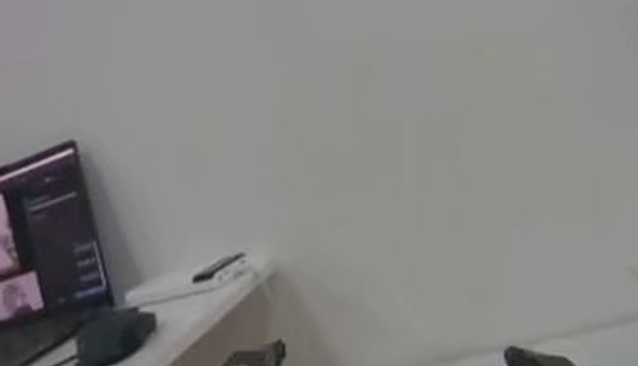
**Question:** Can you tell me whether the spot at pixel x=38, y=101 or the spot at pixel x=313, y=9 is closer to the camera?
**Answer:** spot at pixel x=313, y=9

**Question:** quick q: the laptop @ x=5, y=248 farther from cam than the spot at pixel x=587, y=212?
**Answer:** Yep

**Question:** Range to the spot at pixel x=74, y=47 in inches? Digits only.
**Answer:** 34.2

